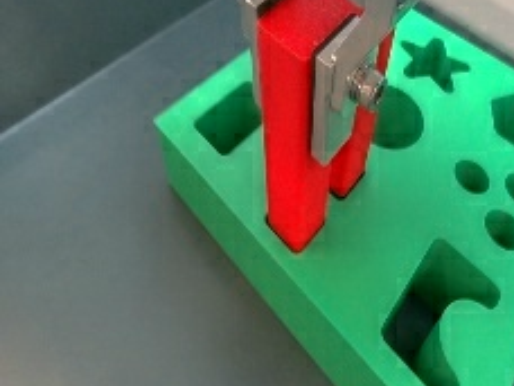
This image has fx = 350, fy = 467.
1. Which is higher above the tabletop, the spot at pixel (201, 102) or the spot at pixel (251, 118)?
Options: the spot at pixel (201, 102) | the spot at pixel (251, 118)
the spot at pixel (201, 102)
